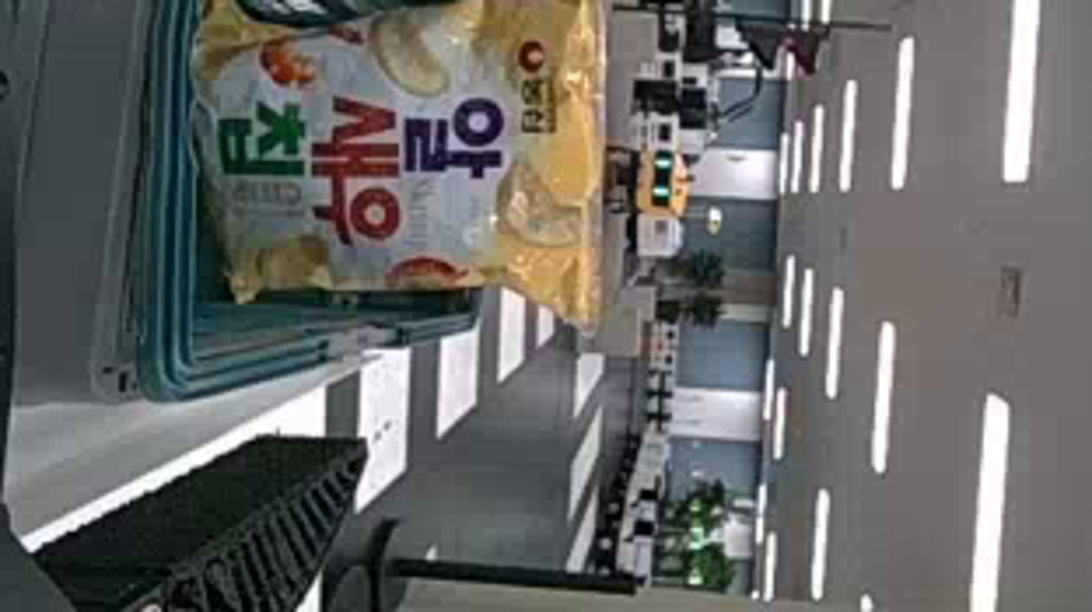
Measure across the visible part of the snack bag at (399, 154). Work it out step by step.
Real size: about 15.1 cm
Opposite edges: (399, 12), (399, 288)
Size in pixels = 288 - 12 = 276 px
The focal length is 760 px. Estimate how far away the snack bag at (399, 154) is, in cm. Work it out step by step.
Depth = focal length * real size / size in pixels = 760 * 15.1 / 276 = 41.6 cm
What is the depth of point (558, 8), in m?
0.41
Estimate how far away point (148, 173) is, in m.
0.19
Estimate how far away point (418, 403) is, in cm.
290.8
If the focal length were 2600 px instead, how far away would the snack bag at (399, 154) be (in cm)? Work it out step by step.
Depth = focal length * real size / size in pixels = 2600 * 15.1 / 276 = 142.2 cm
